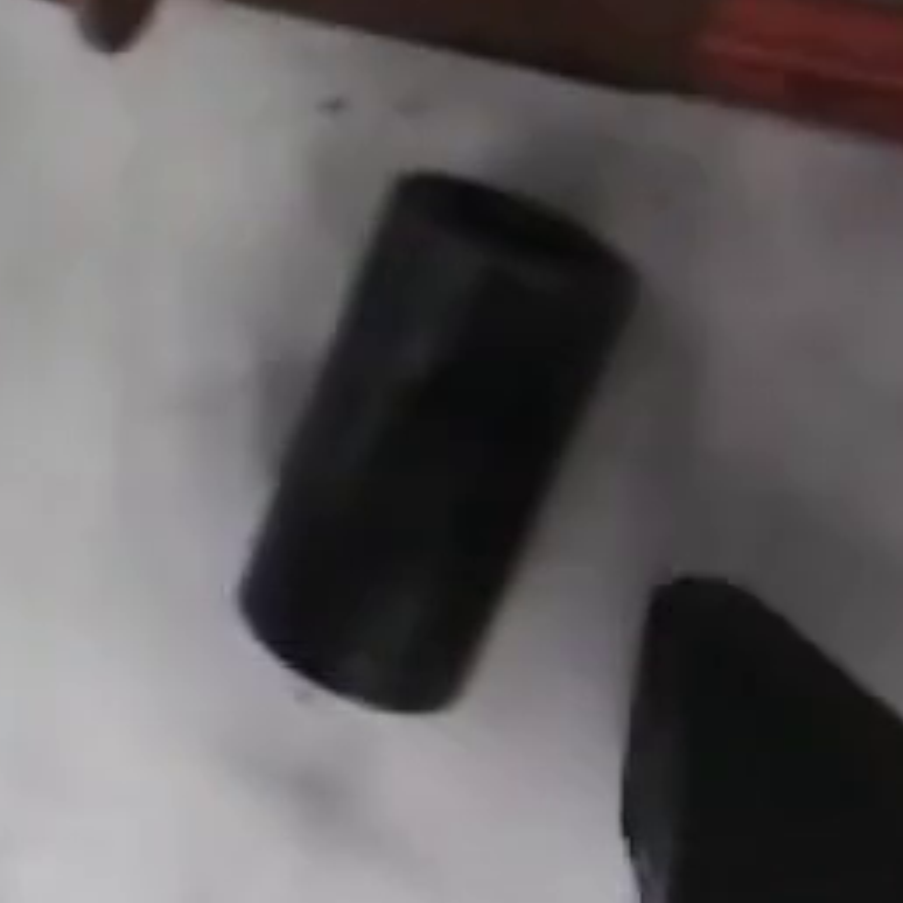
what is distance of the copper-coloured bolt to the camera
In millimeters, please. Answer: 109
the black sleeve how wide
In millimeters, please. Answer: 17
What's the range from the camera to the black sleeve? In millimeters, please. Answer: 111
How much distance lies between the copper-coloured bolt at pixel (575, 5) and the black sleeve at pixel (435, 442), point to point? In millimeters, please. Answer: 29
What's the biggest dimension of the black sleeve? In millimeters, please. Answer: 36
